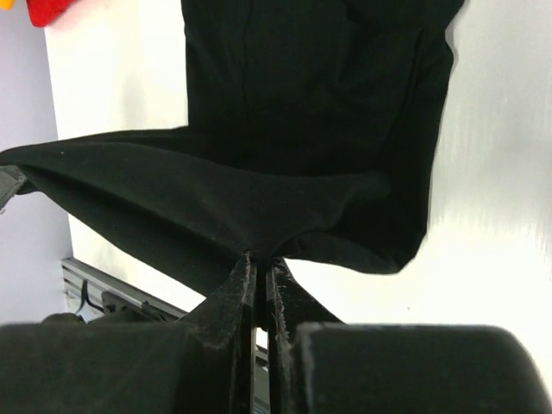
the point at (200,133) minus the point at (275,84) depth:
55 mm
the point at (201,20) to the point at (317,108) straight line:
171 mm
measured depth of the point at (201,20):
379 mm
line length the point at (433,248) to the point at (187,183):
181 mm
the point at (187,183) camera distance:
194 mm
the point at (317,108) distance from lens:
308 mm
more distant: the point at (433,248) or the point at (172,118):
the point at (172,118)
